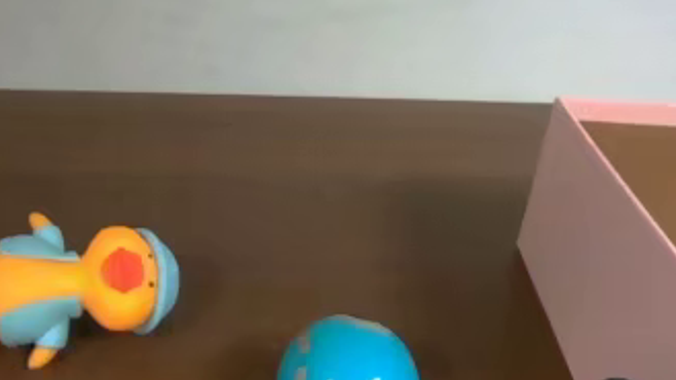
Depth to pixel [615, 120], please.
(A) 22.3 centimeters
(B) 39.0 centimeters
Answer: (B)
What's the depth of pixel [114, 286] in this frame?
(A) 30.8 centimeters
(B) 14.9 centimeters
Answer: (A)
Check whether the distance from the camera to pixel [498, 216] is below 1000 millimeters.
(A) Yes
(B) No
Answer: (A)
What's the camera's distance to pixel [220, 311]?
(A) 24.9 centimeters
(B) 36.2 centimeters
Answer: (B)
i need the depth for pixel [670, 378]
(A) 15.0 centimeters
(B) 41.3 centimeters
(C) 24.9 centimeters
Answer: (C)
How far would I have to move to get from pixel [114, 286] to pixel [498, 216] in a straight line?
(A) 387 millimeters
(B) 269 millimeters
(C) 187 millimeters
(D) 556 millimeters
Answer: (B)
